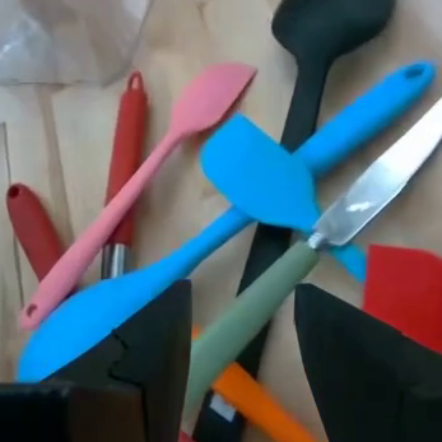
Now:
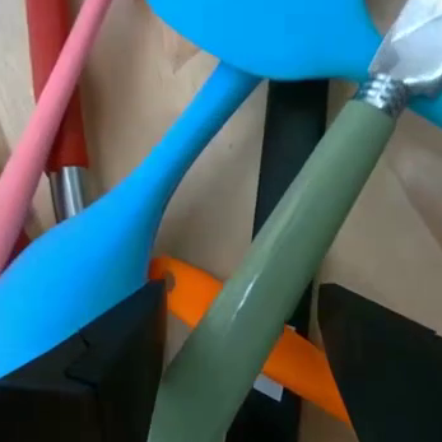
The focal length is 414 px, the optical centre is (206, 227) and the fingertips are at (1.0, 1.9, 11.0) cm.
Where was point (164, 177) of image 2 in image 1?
[183, 266]
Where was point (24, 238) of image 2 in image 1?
[77, 285]
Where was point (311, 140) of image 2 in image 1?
[275, 258]
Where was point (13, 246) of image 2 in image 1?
[71, 288]
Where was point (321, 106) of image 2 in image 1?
[286, 242]
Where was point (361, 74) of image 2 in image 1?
[308, 230]
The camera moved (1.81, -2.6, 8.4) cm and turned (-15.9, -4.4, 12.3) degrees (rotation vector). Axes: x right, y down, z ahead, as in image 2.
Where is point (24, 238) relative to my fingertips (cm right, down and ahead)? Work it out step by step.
Same point in image 1: (77, 285)
Lens distortion: small
With the camera's turn undone = (77, 285) rotated by (15.9, 4.4, -12.3) degrees = (115, 192)
Shift in x = 115 - 24 = 91 px
Pixels from centre = 115 - 206 = -91 px
Depth = (focal length · move right - pixels from centre · move ahead) / shift = (414 · 1.81 - (-91) · 8.4) / 91 = (749.34 - (-764.4)) / 91 = 1513.74 / 91 = 16.6 cm
Right of the camera = (x - centre x) · depth / focal length = (24 - 206) · 16.6 / 414 = -7.3 cm
Down from the camera = (y - centre y) · depth / focal length = (238 - 227) · 16.6 / 414 = 0.4 cm
Offset = (right, down, depth) - fingertips = (-7.3, 0.4, 16.6) - (1.0, 1.9, 11.0) = (-8.3, -1.5, 5.6) cm
Between the fingers? no
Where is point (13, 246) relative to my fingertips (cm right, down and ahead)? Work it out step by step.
Same point in image 1: (71, 288)
Lens distortion: small
With the camera's turn undone = (71, 288) rotated by (15.9, 4.4, -12.3) degrees = (110, 196)
Shift in x = 110 - 13 = 97 px
Pixels from centre = 110 - 206 = -96 px
Depth = (focal length · move right - pixels from centre · move ahead) / shift = (414 · 1.81 - (-96) · 8.4) / 97 = (749.34 - (-806.4)) / 97 = 1555.74 / 97 = 16.0 cm
Right of the camera = (x - centre x) · depth / focal length = (13 - 206) · 16.0 / 414 = -7.5 cm
Down from the camera = (y - centre y) · depth / focal length = (246 - 227) · 16.0 / 414 = 0.7 cm
Offset = (right, down, depth) - fingertips = (-7.5, 0.7, 16.0) - (1.0, 1.9, 11.0) = (-8.5, -1.2, 5.0) cm
Between the fingers? no
